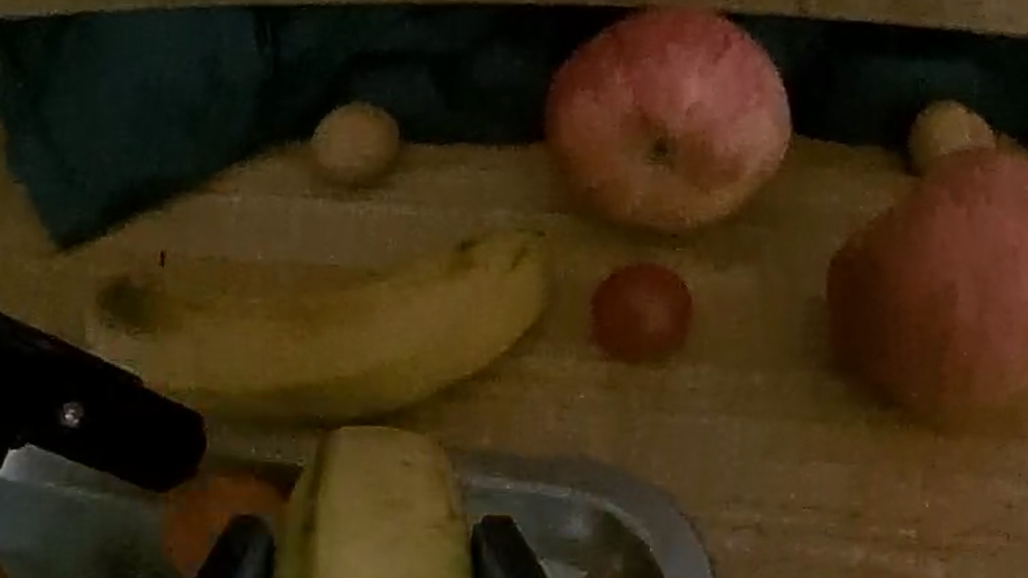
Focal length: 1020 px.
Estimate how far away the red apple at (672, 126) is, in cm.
27.4
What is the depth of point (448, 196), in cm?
31.9
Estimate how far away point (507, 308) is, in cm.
25.9
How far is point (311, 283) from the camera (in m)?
0.304
